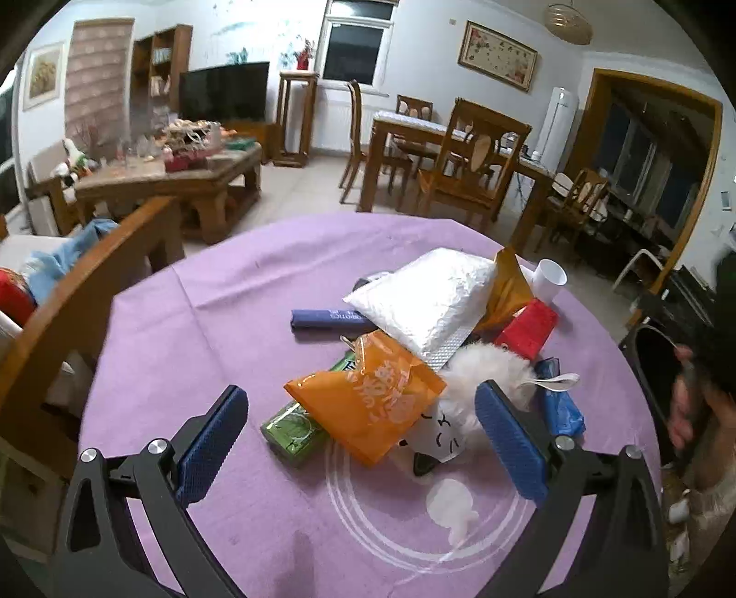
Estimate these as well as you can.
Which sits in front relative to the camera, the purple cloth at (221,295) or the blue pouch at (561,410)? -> blue pouch
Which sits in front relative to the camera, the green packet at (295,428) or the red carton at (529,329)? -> green packet
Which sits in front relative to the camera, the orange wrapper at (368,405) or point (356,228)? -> orange wrapper at (368,405)
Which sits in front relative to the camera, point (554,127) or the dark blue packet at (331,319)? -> dark blue packet at (331,319)
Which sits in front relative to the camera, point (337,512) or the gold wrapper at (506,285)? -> point (337,512)
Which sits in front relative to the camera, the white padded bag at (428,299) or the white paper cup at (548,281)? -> white padded bag
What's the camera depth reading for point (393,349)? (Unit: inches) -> 6.1
